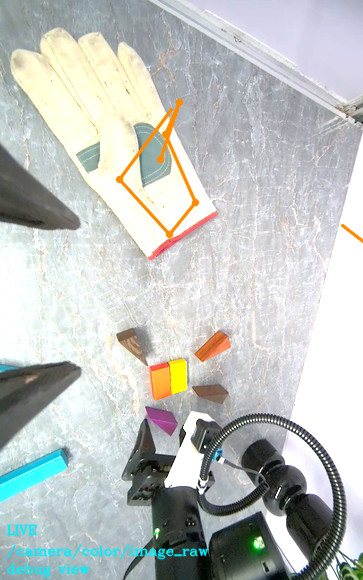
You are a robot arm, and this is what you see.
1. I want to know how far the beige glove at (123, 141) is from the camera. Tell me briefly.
About 9.8 in.
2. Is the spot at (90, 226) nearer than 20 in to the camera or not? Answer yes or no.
Yes.
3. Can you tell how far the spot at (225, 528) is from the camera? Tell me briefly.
It's roughly 8.4 in from the lens.
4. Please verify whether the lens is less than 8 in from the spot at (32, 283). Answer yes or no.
No.
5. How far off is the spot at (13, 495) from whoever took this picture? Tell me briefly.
It's 11.7 in away.
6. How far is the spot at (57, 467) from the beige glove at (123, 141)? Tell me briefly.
Somewhere around 18.7 in.
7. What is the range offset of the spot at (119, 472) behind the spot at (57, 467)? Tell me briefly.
Looks like 2.5 in.
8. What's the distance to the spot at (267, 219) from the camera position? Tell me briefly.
Close to 15.2 in.
